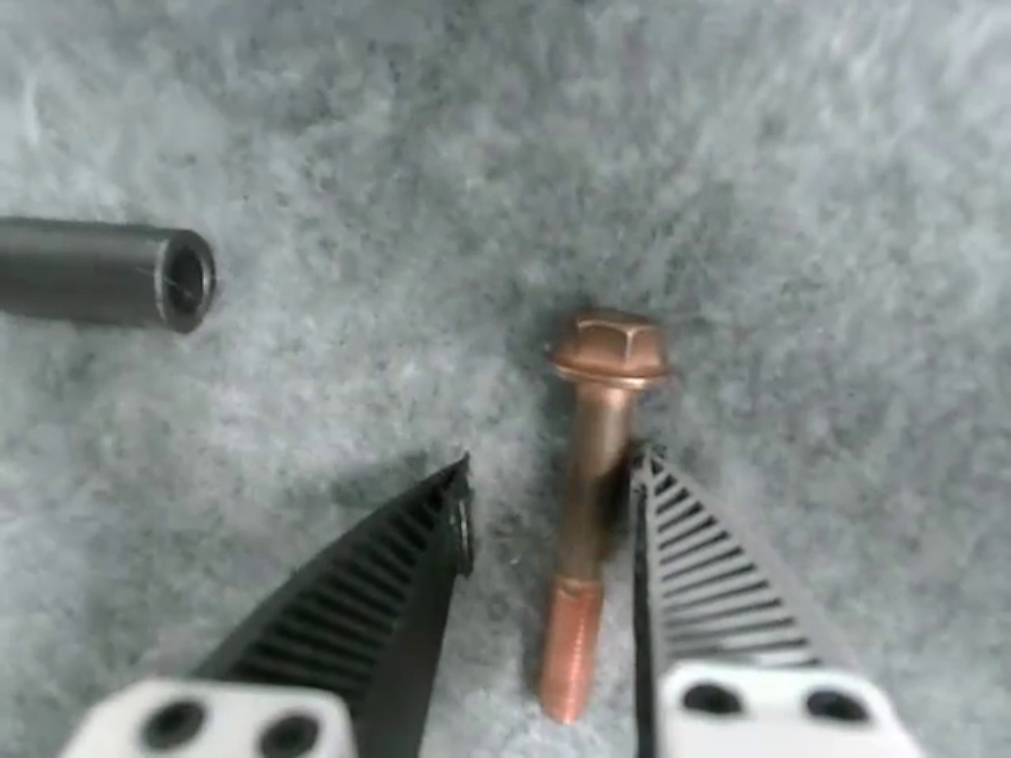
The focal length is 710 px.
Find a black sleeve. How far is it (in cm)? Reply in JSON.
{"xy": [103, 272], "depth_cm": 12.1}
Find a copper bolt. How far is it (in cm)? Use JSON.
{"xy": [594, 472], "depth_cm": 11.8}
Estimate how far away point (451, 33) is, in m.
0.117
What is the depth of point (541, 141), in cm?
11.8
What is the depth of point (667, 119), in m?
0.114
